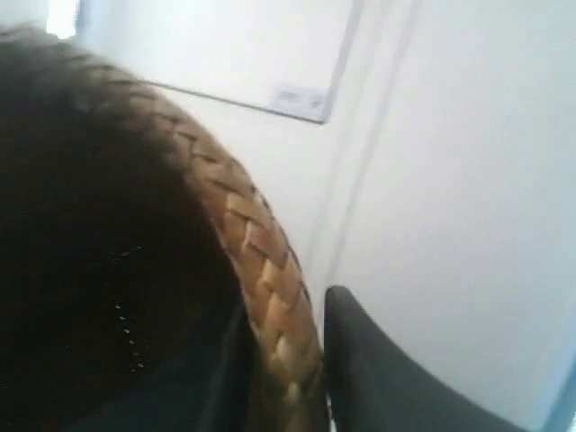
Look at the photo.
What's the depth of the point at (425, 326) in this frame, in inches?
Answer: 39 in
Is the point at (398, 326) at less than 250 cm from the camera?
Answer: Yes
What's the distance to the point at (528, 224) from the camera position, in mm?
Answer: 887 mm
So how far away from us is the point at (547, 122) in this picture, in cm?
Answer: 85 cm
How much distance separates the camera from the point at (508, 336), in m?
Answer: 0.94 m
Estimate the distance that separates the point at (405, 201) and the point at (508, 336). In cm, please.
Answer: 35 cm
